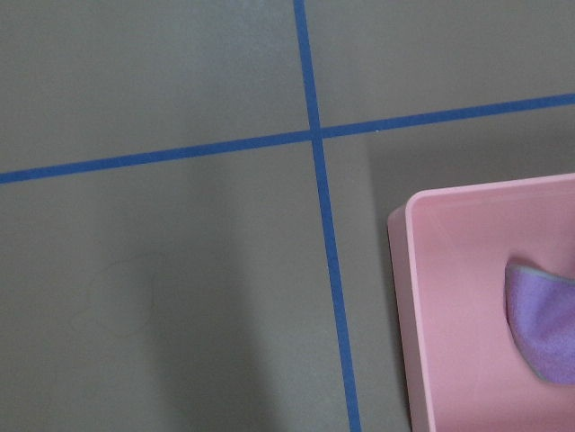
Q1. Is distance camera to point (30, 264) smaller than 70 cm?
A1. Yes.

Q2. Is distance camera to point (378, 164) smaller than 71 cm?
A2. Yes.

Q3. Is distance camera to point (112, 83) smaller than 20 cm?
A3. No.

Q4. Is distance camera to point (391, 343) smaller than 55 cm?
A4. Yes.

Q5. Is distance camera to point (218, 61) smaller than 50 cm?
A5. Yes.

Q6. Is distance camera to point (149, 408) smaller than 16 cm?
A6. No.

